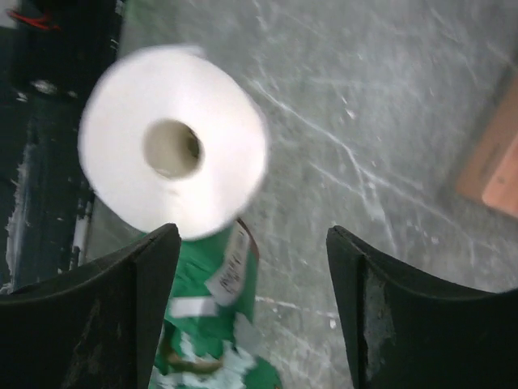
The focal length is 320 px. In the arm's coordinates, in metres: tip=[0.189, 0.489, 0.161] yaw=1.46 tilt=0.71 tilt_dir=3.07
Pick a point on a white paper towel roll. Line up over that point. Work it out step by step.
White paper towel roll: pixel (173, 139)
Spot straight below the gripper: (267, 183)
Error right in the image ≈ -0.060 m
Error up in the image ≈ 0.041 m
Image right, in the arm's axes = (cos(yaw), sin(yaw)) = (cos(1.46), sin(1.46)) = (0.111, 0.994)
Image up, in the arm's axes = (-sin(yaw), cos(yaw)) = (-0.994, 0.111)
Move = error right × image right + error up × image up = -0.060 × (0.111, 0.994) + 0.041 × (-0.994, 0.111) = (-0.047, -0.055) m
Target = tip + move = (0.189, 0.489) + (-0.047, -0.055) = (0.142, 0.434) m
Length of the move = √((-0.047)² + (-0.055)²) = 0.072 m
Already lined up (within 0.02 m)? 0.072 ≥ 0.02, so no
